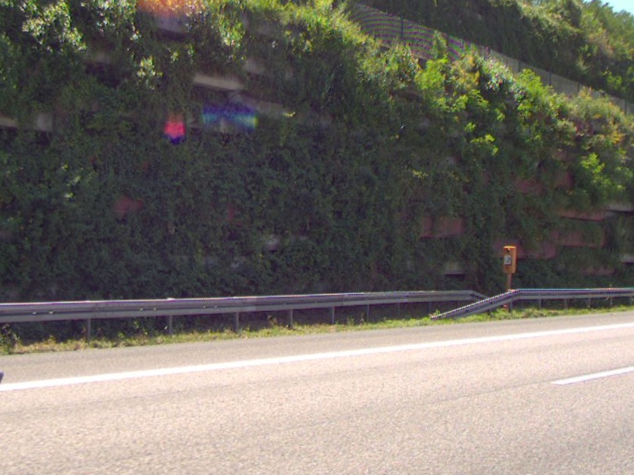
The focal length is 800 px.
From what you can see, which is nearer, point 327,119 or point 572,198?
point 327,119

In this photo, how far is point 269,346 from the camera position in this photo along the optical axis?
1419 centimetres

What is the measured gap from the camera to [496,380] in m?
10.8

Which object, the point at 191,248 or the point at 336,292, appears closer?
the point at 191,248

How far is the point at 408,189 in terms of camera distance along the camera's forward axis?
27.7 metres

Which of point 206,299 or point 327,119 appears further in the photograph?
point 327,119

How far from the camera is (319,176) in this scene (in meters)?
23.7

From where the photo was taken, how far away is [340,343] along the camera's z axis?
49.2 ft

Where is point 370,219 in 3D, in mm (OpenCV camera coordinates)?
(1550, -514, 25115)

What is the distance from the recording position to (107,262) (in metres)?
17.5

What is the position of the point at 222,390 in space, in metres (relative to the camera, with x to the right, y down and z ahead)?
(-1.09, 1.69, 9.16)

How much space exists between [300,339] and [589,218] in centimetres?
2612

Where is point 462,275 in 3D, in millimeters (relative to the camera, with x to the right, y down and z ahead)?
(5103, 1360, 30358)

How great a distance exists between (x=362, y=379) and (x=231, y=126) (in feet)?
41.9

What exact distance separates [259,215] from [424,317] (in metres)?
5.03

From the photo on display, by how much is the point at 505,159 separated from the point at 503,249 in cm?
340

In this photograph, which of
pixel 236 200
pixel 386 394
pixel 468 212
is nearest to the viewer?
pixel 386 394

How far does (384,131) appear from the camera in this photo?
26739mm

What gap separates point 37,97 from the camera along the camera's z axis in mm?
17492

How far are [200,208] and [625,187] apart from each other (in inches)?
1061

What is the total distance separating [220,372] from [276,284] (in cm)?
1120

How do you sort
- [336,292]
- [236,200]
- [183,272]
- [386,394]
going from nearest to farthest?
[386,394] → [183,272] → [236,200] → [336,292]

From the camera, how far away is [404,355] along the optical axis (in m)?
13.3
